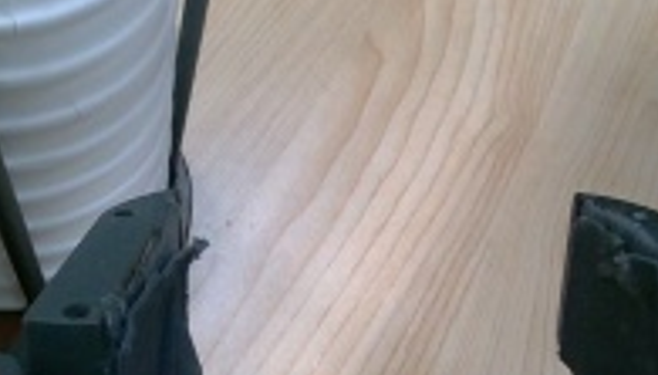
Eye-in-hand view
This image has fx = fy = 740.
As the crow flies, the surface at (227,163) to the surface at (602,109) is 17.8 cm.
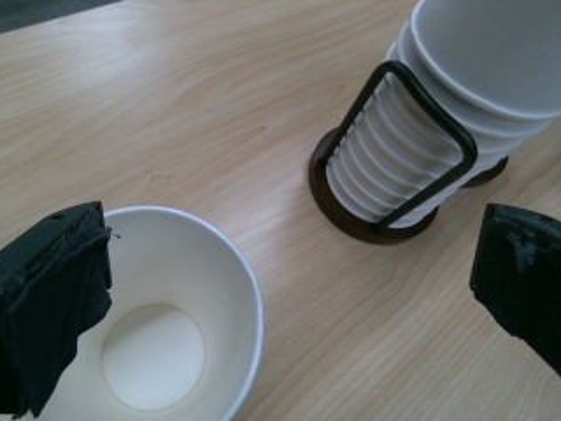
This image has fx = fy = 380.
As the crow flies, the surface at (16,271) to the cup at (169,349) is 18.1 cm.
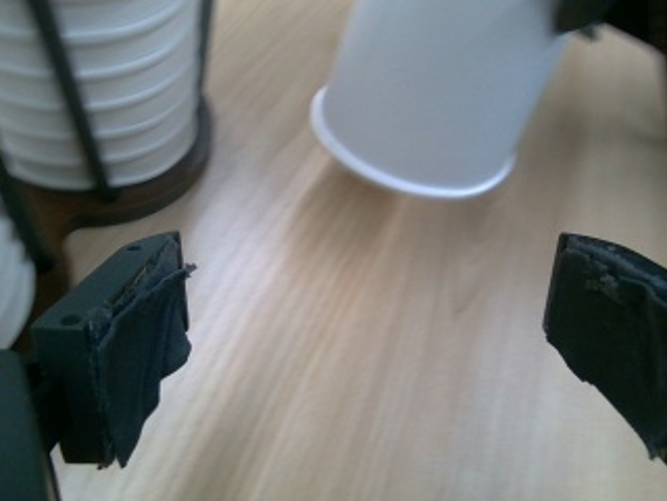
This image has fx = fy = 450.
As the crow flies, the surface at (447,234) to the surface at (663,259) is 14.5 cm.
